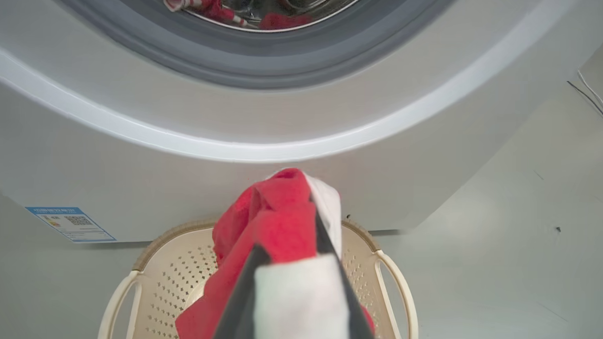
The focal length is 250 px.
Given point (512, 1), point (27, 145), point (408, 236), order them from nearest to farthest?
point (512, 1) → point (27, 145) → point (408, 236)

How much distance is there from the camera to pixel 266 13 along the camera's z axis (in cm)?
17.7

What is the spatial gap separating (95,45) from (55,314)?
346mm

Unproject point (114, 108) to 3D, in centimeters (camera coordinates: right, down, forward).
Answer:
(-15.4, -5.0, 19.7)

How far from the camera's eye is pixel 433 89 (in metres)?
0.21

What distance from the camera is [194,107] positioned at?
0.21 metres

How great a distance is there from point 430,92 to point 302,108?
0.11m

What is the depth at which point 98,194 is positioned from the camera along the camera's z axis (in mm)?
266

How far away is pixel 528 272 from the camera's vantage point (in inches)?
16.82

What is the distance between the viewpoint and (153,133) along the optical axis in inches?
8.45

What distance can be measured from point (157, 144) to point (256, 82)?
104 mm

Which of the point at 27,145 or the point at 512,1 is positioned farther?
the point at 27,145

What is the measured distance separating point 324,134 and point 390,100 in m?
0.07

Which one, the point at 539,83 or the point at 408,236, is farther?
the point at 408,236

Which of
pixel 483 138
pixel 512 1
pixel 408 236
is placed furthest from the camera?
pixel 408 236

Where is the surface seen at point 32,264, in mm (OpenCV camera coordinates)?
(-374, 132, 323)

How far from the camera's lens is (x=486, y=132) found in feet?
0.83

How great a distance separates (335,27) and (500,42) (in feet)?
0.40

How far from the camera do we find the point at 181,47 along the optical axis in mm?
168

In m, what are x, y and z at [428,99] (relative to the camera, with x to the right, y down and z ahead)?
(0.110, -0.060, 0.214)

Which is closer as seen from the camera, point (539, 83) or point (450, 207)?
point (539, 83)

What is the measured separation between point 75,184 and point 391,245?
0.43 m

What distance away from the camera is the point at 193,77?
190mm
